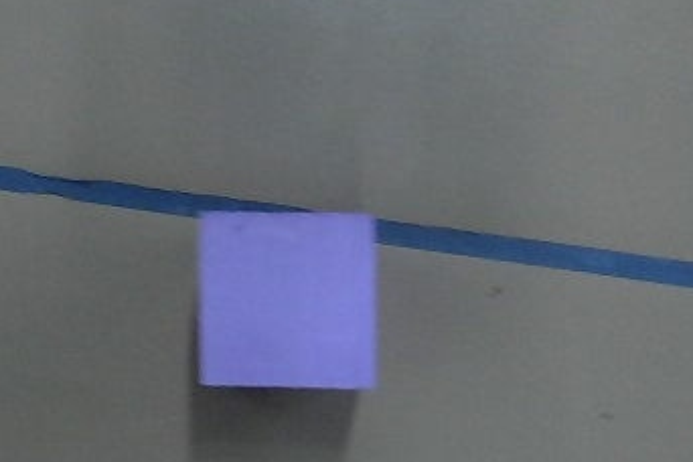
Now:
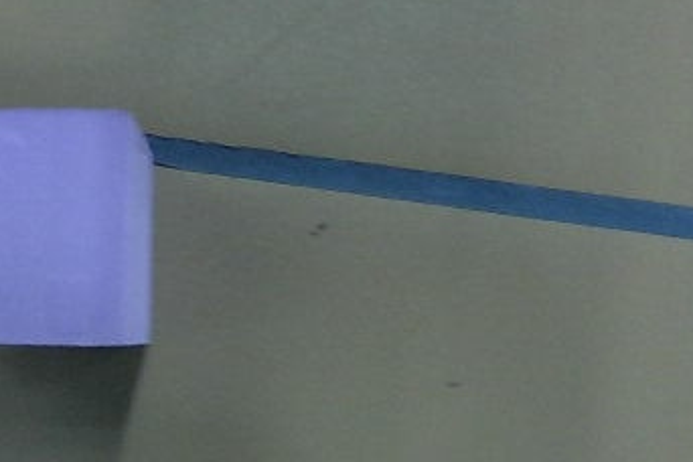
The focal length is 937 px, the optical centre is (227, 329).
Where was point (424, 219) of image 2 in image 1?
[585, 283]
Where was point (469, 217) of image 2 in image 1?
[622, 281]
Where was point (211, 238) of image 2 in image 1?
[413, 297]
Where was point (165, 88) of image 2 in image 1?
[376, 178]
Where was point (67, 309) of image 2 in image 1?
[331, 361]
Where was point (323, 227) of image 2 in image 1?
[503, 289]
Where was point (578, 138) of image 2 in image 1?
out of view
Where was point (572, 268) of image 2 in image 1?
out of view
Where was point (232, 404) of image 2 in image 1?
[429, 429]
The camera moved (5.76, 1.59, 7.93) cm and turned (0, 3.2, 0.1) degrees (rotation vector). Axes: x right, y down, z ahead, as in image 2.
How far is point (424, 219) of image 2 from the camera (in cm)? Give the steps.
Same point in image 1: (585, 283)
Lens distortion: small
Corrected for the turn = (585, 283) rotated by (0, -3.2, -0.1) degrees = (526, 283)
Disparity in x = 526 - 424 = 102 px
Pixels from centre = 526 - 227 = 299 px
Depth = (focal length * move right - pixels from centre * move ahead) / disparity = (937 * 5.76 - 299 * 7.93) / 102 = (5397.12 - 2371.07) / 102 = 3026.05 / 102 = 29.7 cm
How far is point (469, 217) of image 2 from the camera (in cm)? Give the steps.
Same point in image 1: (622, 281)
Lens distortion: small
Corrected for the turn = (622, 281) rotated by (0, -3.2, -0.1) degrees = (562, 281)
Disparity in x = 562 - 469 = 93 px
Pixels from centre = 562 - 227 = 335 px
Depth = (focal length * move right - pixels from centre * move ahead) / disparity = (937 * 5.76 - 335 * 7.93) / 93 = (5397.12 - 2656.55) / 93 = 2740.57 / 93 = 29.5 cm
